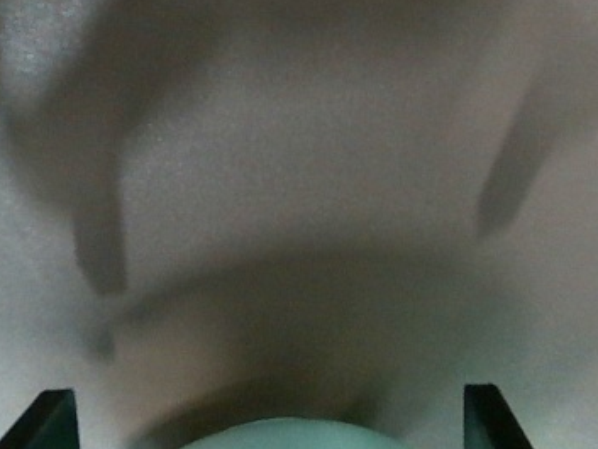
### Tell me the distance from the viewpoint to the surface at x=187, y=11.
11.5 cm.

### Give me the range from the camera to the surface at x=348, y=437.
Around 18.7 cm.

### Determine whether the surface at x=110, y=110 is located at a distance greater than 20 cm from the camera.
No

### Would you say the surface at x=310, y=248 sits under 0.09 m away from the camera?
No

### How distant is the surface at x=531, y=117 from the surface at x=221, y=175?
About 6.9 cm apart.

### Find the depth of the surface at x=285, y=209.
The camera is 15.3 cm from the surface at x=285, y=209.

